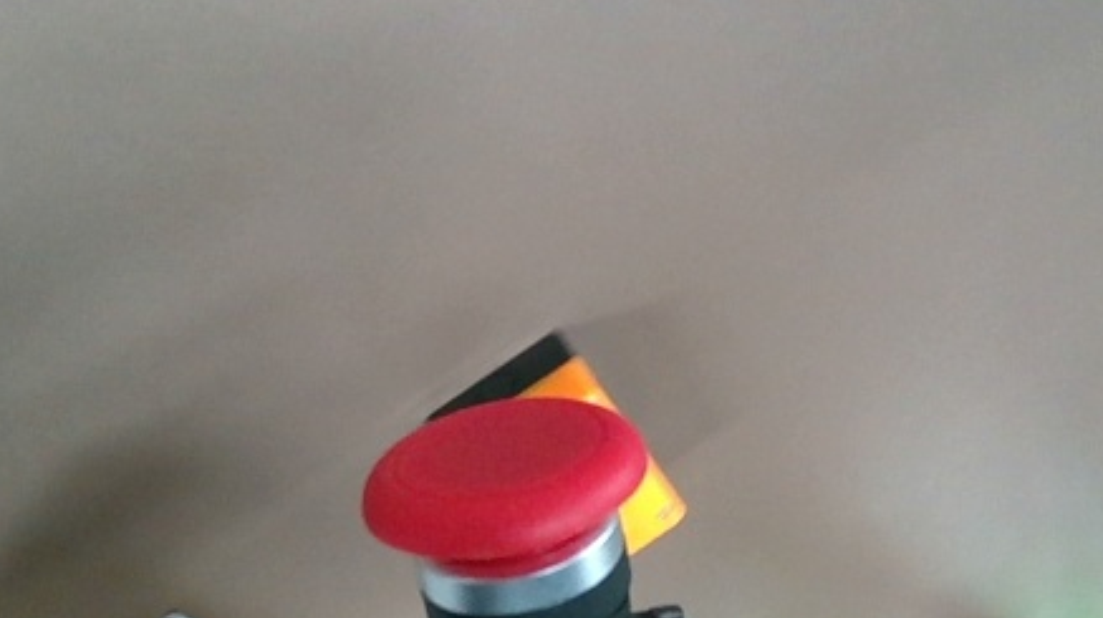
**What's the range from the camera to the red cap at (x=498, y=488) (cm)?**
~13 cm

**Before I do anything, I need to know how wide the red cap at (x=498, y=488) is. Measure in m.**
~0.04 m

